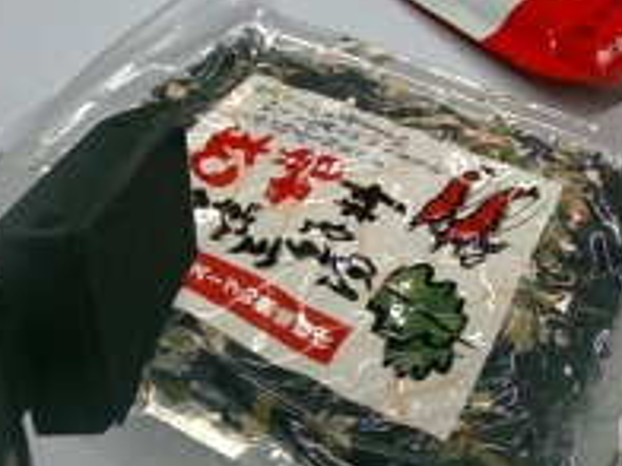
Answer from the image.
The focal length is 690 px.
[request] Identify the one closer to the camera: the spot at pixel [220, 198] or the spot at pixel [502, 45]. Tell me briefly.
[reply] Looks like the spot at pixel [220, 198].
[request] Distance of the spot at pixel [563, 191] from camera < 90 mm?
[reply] No.
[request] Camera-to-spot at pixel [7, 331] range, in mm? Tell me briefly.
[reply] Depth: 76 mm.
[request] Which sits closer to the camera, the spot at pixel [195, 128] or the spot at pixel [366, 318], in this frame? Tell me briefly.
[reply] The spot at pixel [366, 318] is closer.
